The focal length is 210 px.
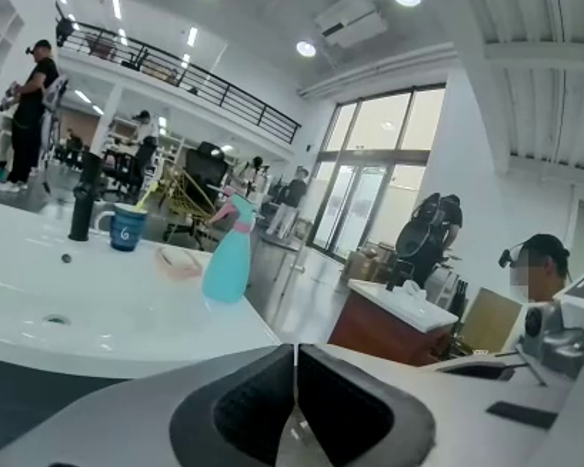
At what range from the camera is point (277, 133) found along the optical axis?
584.0 cm

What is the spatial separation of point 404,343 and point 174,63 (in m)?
6.456

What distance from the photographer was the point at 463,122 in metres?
2.763

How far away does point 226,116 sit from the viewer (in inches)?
194.87

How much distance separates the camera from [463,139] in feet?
9.044

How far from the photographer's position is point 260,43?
4.164 meters

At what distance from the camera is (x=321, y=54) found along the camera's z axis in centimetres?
430.5

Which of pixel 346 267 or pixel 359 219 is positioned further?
pixel 359 219

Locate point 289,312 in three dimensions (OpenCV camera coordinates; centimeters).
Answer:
(-2.1, 56.8, 149.8)

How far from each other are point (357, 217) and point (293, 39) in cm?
440.2

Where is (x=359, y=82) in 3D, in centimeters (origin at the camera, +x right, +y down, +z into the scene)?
(161.2, -368.3, 449.8)

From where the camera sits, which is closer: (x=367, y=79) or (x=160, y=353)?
(x=160, y=353)

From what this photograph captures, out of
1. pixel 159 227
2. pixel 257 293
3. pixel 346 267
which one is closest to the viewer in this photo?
pixel 257 293

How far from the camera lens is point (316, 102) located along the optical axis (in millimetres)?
5925

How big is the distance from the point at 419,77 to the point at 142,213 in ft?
17.767

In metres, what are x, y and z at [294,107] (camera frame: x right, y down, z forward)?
(0.079, -3.691, 5.820)

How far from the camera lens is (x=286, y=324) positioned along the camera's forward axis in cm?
130.3

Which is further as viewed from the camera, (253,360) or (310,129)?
(310,129)

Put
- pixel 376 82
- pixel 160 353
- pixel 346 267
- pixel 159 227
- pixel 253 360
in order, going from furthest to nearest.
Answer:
pixel 376 82
pixel 346 267
pixel 159 227
pixel 160 353
pixel 253 360

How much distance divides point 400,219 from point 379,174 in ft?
3.706

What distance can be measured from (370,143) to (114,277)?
5.228m

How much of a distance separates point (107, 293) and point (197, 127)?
222.60 inches

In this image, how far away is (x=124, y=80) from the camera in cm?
348.7
